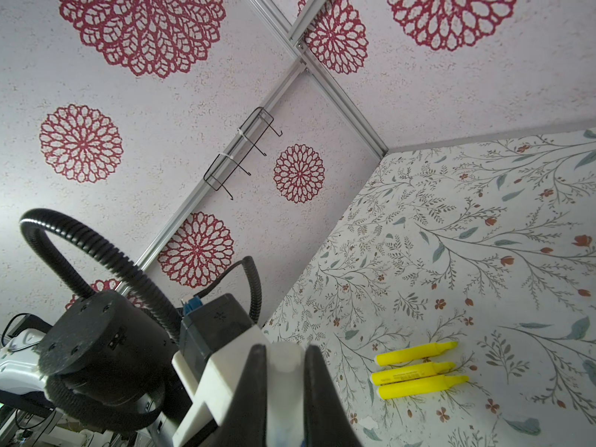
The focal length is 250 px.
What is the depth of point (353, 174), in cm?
85.1
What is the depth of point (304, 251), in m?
0.83
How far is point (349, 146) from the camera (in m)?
0.83
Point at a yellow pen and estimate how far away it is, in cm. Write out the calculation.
Location: (426, 385)
Edge pixels: (378, 393), (469, 378)
Apparent span = sqrt((469 - 378)^2 + (393 - 378)^2) = 92 px
Real span ≈ 11.8 cm
Distance from the camera = focal length * real span / apparent span = 250 * 11.8 / 92 = 32.1 cm
